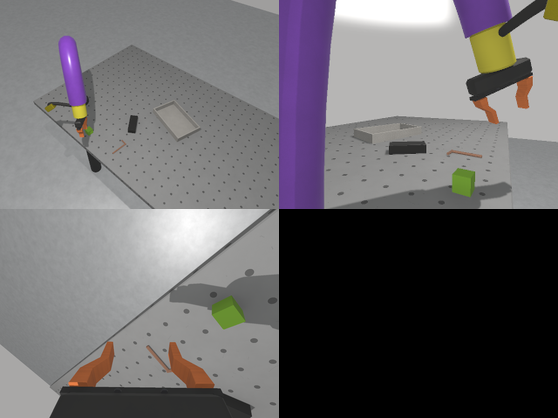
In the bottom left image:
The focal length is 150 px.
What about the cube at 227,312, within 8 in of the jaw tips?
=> yes
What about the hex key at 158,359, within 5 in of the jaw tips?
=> no
